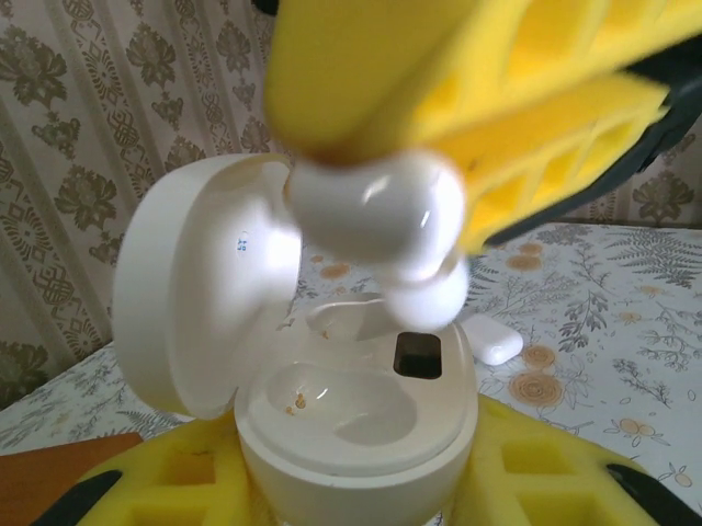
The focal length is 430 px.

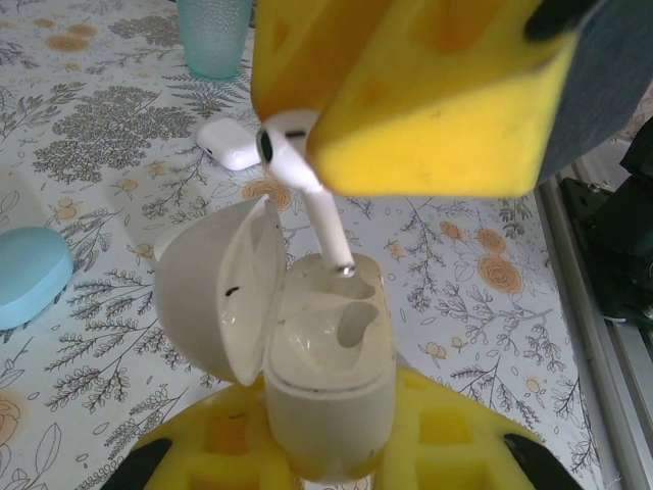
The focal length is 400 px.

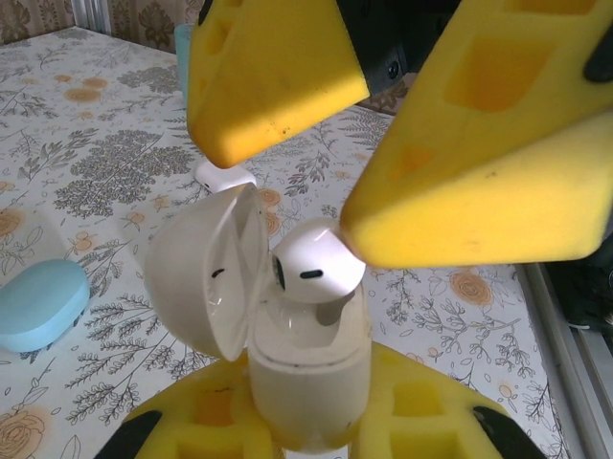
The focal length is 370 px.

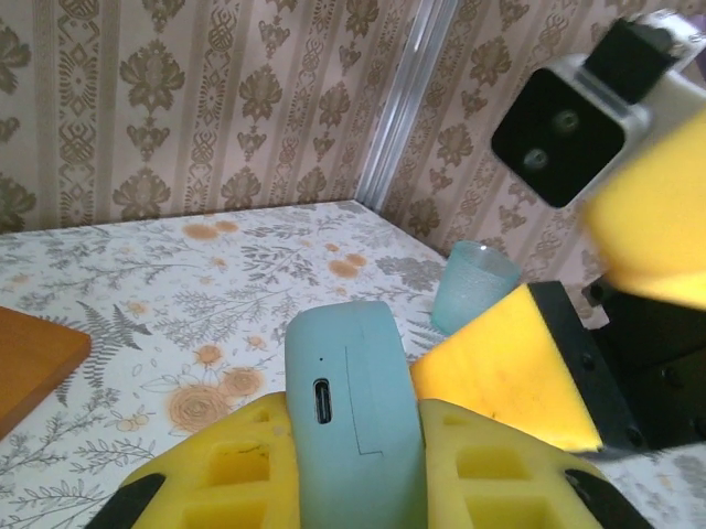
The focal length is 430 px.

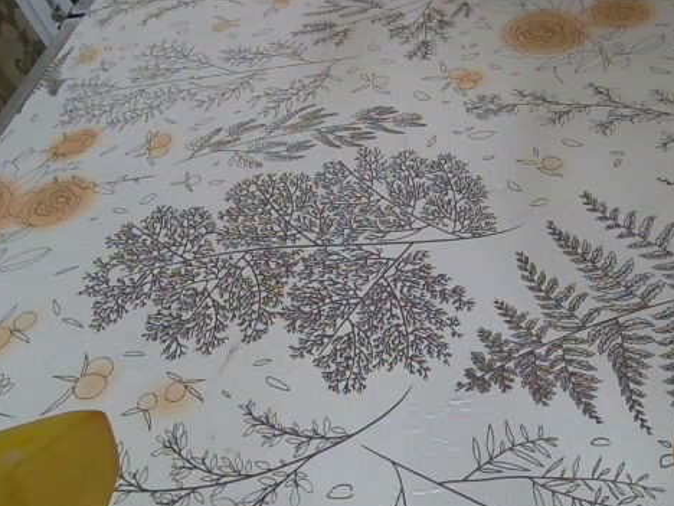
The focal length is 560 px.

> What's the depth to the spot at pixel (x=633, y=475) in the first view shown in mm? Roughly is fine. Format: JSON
{"value_mm": 58}
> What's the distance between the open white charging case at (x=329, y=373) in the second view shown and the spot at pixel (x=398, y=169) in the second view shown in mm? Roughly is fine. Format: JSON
{"value_mm": 33}
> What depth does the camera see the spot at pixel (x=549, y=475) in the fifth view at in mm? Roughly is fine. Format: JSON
{"value_mm": 146}
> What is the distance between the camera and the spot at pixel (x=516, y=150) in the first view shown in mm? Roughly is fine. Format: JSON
{"value_mm": 60}
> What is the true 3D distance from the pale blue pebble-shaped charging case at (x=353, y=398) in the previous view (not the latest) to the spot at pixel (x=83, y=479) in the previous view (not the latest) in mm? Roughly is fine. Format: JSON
{"value_mm": 247}
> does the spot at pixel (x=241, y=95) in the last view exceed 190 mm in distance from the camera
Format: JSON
{"value": true}
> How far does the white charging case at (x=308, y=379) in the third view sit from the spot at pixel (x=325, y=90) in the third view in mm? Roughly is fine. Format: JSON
{"value_mm": 86}
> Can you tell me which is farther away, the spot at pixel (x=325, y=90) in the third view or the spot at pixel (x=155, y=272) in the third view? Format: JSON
{"value": "spot at pixel (x=325, y=90) in the third view"}
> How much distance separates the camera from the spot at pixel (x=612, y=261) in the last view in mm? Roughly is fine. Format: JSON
{"value_mm": 181}
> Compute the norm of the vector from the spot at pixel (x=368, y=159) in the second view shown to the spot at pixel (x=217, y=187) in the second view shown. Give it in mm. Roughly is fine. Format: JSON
{"value_mm": 279}
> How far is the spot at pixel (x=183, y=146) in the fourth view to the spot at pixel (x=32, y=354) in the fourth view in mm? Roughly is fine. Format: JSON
{"value_mm": 305}
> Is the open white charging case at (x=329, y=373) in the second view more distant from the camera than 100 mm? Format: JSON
{"value": false}
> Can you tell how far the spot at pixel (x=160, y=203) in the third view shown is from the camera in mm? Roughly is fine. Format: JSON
{"value_mm": 340}
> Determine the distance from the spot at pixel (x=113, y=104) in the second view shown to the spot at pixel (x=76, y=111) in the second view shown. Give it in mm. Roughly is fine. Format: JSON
{"value_mm": 33}
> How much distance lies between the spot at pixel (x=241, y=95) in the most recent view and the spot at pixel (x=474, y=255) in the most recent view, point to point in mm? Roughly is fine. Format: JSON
{"value_mm": 151}
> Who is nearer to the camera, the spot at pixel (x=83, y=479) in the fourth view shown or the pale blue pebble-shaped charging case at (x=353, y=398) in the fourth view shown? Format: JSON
{"value": "pale blue pebble-shaped charging case at (x=353, y=398) in the fourth view shown"}
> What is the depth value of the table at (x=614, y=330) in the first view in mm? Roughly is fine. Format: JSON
{"value_mm": 380}
